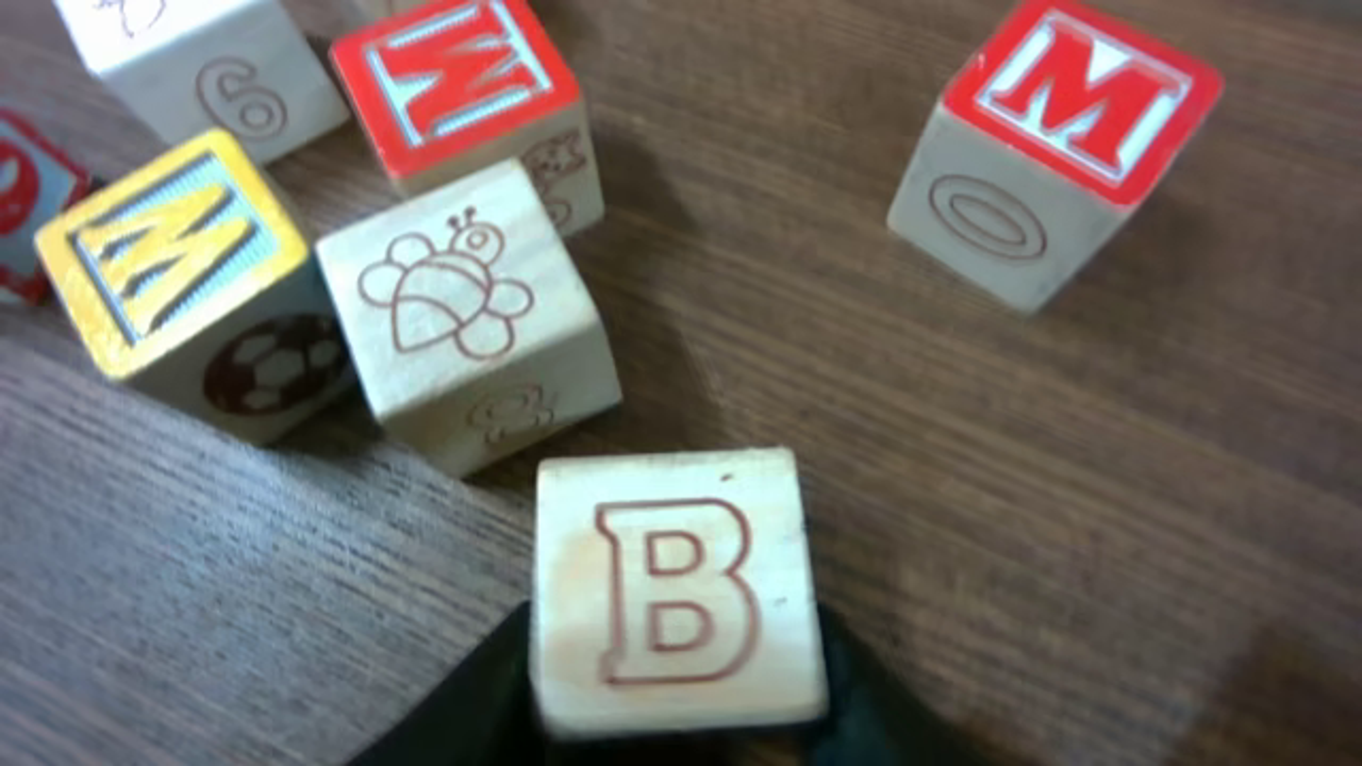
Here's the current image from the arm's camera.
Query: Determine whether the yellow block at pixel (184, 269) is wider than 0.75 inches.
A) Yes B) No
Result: A) Yes
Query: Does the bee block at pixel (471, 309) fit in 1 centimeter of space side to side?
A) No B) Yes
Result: A) No
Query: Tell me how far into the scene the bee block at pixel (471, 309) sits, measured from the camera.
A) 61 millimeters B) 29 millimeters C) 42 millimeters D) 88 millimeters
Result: D) 88 millimeters
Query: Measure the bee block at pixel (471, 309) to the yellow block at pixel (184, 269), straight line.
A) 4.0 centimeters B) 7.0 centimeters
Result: A) 4.0 centimeters
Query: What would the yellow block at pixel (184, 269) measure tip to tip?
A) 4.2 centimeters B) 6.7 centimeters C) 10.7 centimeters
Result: A) 4.2 centimeters
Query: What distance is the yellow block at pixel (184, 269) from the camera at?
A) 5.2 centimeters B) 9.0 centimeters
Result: B) 9.0 centimeters
